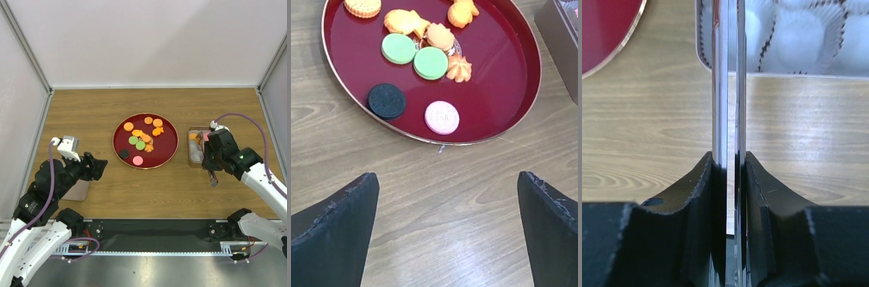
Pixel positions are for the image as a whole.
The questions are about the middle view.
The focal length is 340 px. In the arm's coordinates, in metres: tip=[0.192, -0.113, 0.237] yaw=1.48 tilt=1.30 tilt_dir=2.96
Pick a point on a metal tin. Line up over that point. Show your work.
Metal tin: pixel (564, 48)
Spot straight below the gripper: (381, 241)
Offset right in the picture ≈ 0.251 m
Offset up in the picture ≈ 0.287 m
Picture right, in the arm's axes = (cos(yaw), sin(yaw)) = (cos(1.48), sin(1.48)) = (0.091, 0.996)
Picture up, in the arm's axes = (-sin(yaw), cos(yaw)) = (-0.996, 0.091)
Move = offset right * picture right + offset up * picture up = 0.251 * (0.091, 0.996) + 0.287 * (-0.996, 0.091) = (-0.263, 0.276) m
New position = tip + move = (0.192, -0.113) + (-0.263, 0.276) = (-0.071, 0.163) m
Distance to move = sqrt((-0.263)^2 + 0.276^2) = 0.381 m
Lined up to begin with (within 0.02 m)? 0.381 >= 0.02, so no
